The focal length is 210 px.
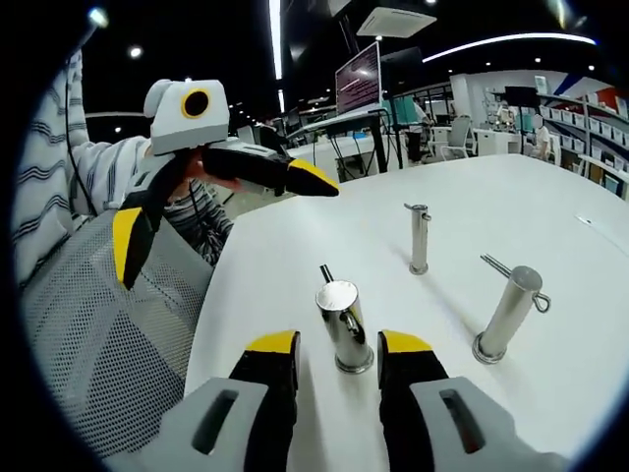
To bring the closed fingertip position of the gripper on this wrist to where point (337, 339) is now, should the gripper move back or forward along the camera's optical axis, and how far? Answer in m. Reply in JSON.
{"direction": "back", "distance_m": 0.029}

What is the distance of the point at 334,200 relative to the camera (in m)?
0.407

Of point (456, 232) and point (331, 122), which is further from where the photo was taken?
point (331, 122)

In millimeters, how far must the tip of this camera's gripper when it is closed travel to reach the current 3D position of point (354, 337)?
36

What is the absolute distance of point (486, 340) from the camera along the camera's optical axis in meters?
0.088

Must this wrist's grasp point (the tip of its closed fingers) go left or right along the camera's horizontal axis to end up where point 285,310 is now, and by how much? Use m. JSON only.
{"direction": "left", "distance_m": 0.042}

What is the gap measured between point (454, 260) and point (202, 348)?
0.835ft

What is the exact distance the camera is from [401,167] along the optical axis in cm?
173.0

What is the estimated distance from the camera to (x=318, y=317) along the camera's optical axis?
0.532 feet

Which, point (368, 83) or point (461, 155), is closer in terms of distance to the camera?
point (368, 83)

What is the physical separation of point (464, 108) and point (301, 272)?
20.251ft

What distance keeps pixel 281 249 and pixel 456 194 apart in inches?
12.22

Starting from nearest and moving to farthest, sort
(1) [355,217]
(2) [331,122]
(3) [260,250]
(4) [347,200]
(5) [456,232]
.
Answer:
(5) [456,232] → (3) [260,250] → (1) [355,217] → (4) [347,200] → (2) [331,122]

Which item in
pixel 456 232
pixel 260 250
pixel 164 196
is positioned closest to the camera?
pixel 164 196

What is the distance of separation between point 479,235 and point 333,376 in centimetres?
21.9

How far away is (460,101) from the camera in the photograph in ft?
12.388

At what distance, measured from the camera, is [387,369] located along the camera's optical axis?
0.071 metres

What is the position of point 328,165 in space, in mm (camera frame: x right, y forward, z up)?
(6, 1807, 679)

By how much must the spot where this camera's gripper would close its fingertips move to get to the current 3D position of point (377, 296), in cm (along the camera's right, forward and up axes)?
(3.8, 4.2, 1.5)

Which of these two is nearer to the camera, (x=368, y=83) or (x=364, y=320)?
(x=364, y=320)

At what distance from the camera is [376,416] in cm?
8.3

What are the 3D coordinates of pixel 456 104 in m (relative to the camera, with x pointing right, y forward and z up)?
(3.453, 3.925, 3.662)

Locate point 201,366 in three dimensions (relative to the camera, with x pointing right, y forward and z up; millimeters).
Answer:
(-106, 128, -105)

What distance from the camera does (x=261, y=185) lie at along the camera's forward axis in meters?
0.175

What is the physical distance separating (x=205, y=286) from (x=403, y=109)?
6.030 ft

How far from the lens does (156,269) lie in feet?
0.609

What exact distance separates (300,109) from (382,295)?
18.751 ft
